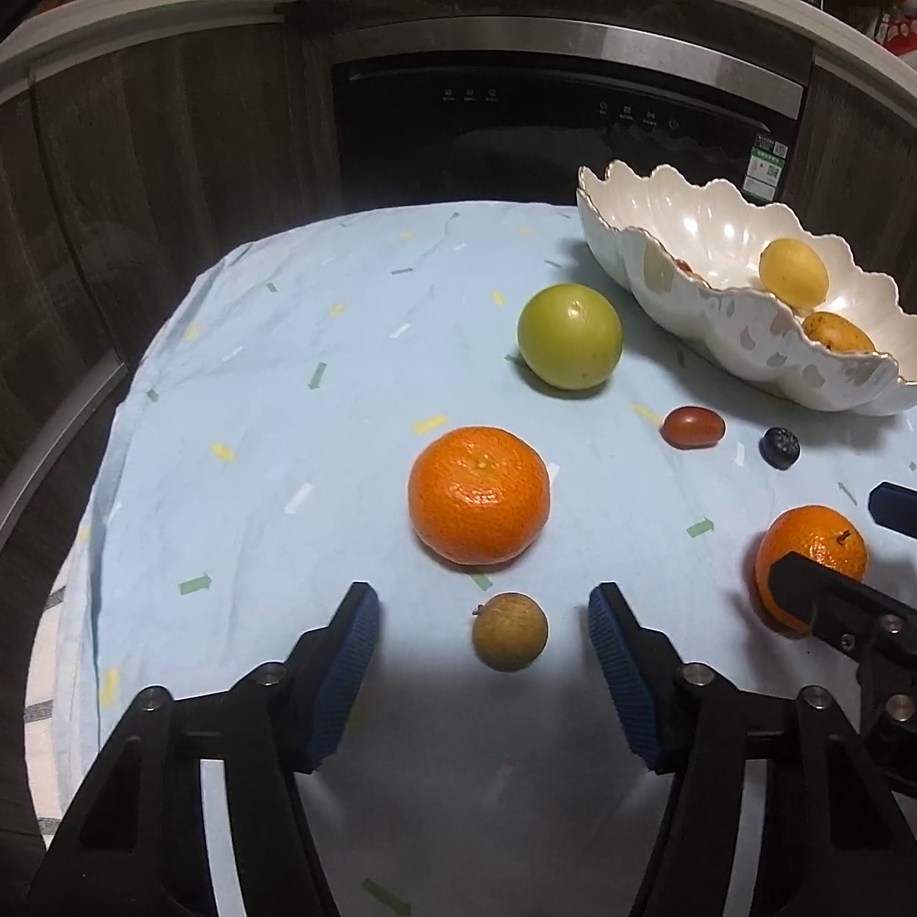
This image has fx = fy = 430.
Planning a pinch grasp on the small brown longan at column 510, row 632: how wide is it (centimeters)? roughly 2.2 centimeters
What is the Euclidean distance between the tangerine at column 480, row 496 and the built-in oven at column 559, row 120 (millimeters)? roughly 510 millimeters
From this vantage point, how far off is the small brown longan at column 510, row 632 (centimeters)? roughly 11.4 centimeters
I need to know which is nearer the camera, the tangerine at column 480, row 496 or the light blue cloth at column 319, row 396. the tangerine
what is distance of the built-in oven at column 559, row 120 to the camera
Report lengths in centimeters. roughly 37.9 centimeters
